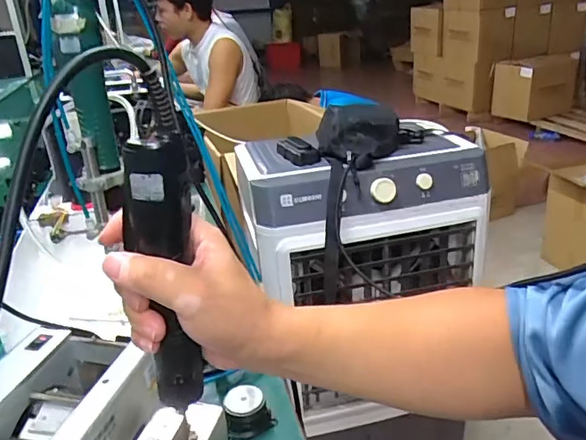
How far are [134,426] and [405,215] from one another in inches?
21.46

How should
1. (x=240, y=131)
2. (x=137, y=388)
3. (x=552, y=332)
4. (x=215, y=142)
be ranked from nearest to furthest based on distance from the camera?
1. (x=552, y=332)
2. (x=137, y=388)
3. (x=215, y=142)
4. (x=240, y=131)

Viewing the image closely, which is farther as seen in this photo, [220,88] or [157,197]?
[220,88]

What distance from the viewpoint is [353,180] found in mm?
806

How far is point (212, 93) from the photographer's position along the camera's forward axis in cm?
178.2

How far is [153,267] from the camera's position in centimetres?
31.4

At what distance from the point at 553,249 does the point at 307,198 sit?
1344 mm

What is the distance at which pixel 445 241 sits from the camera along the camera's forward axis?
35.76 inches

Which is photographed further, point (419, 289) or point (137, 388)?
point (419, 289)

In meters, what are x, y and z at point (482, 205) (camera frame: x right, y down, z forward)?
(0.319, -0.025, 0.850)

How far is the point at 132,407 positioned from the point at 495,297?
0.313m

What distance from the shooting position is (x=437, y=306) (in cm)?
39.9

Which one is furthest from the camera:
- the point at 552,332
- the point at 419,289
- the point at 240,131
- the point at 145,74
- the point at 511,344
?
the point at 240,131

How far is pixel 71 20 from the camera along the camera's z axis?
480 millimetres

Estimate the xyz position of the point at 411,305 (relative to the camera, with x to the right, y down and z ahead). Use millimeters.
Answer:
(94, 68, 405)

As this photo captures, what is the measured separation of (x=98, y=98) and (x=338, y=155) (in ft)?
1.437

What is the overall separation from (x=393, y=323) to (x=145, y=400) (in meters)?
0.221

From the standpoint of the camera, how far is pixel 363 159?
2.723 ft

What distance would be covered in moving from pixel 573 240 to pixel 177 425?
170.8cm

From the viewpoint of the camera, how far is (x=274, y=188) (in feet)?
2.590

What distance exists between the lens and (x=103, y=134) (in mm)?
531

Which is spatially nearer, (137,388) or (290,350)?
(290,350)

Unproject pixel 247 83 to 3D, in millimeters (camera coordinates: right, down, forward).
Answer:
(-158, -471, 1743)
